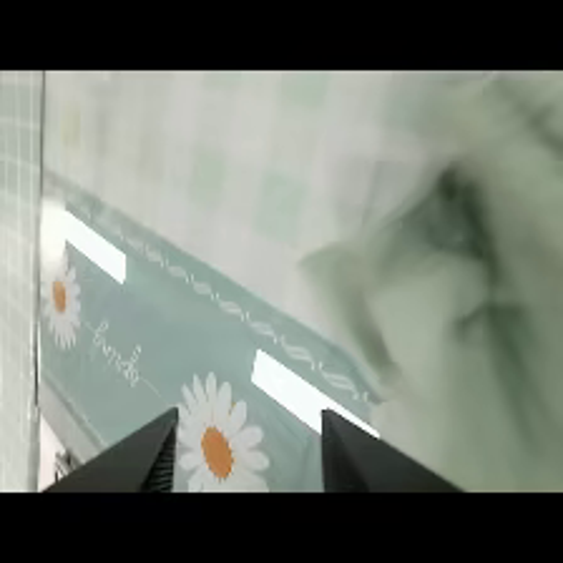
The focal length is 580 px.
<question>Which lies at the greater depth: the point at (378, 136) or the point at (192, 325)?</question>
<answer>the point at (192, 325)</answer>
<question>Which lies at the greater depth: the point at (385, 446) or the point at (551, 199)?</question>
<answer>the point at (551, 199)</answer>
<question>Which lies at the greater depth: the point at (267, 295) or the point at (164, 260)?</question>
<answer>the point at (164, 260)</answer>
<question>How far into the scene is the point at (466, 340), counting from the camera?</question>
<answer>248 mm</answer>
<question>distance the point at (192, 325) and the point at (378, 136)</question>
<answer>215 mm</answer>
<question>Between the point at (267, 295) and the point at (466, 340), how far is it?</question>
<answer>141 mm</answer>
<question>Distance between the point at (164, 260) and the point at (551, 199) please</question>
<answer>303 mm</answer>
